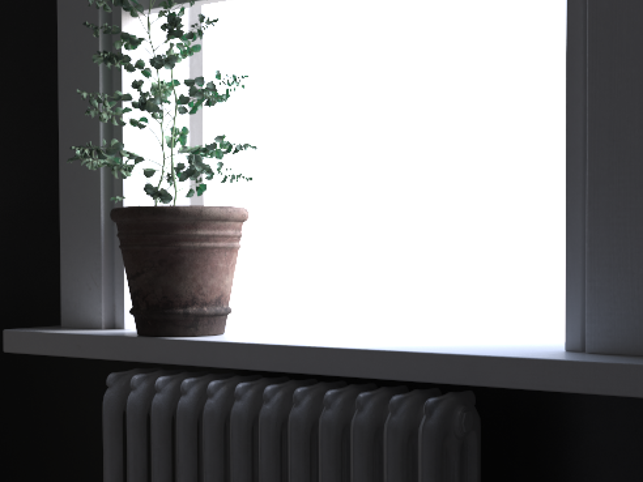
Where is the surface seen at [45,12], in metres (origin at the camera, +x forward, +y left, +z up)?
(3.71, 0.88, 0.73)

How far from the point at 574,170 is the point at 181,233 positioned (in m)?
1.02

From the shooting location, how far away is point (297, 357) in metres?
2.75

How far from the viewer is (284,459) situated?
276cm

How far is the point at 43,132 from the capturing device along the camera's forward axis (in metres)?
3.71

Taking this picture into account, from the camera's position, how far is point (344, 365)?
2672 millimetres

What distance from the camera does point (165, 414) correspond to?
2904 mm

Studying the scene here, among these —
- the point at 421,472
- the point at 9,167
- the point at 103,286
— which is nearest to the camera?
the point at 421,472

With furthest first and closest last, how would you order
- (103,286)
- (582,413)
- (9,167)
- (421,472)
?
(9,167) → (103,286) → (582,413) → (421,472)

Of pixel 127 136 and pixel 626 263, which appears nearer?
pixel 626 263

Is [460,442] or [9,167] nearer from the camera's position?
[460,442]

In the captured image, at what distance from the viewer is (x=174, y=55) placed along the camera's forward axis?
2952 mm

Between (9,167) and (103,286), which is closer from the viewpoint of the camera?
(103,286)

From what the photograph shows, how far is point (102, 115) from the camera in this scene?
318 cm

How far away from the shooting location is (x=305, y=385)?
2.81 meters

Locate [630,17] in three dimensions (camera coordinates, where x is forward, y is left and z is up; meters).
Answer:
(2.45, -0.64, 0.46)

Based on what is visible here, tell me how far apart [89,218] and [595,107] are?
1565 millimetres

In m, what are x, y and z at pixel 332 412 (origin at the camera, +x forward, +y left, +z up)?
(2.60, -0.02, -0.39)

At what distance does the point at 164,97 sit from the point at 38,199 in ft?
2.71

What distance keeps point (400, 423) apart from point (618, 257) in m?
0.58

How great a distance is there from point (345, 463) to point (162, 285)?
708mm

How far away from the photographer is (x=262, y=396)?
2.80 metres

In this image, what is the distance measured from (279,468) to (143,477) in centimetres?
44
